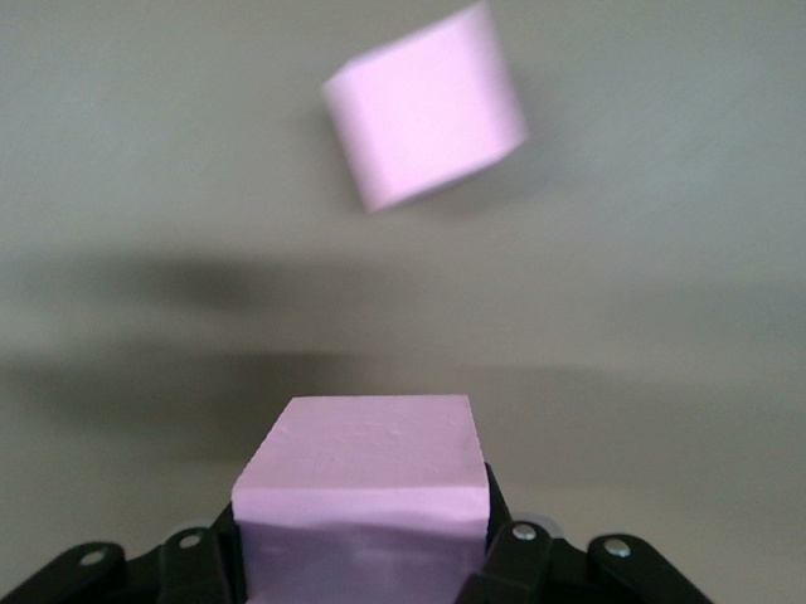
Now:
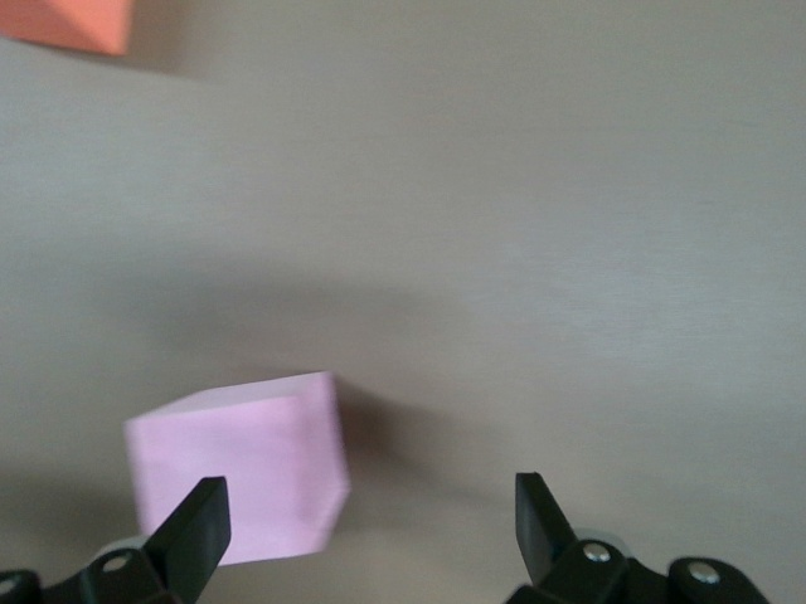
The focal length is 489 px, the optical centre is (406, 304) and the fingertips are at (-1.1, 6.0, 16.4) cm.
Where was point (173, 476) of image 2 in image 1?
[390, 114]
